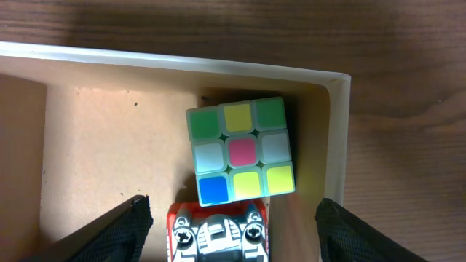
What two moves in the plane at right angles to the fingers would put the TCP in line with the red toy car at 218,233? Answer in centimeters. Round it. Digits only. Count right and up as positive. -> [-1, -4]
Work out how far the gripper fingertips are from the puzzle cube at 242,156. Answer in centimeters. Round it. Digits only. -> 4
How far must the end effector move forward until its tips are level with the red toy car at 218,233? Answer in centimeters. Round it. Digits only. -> 3
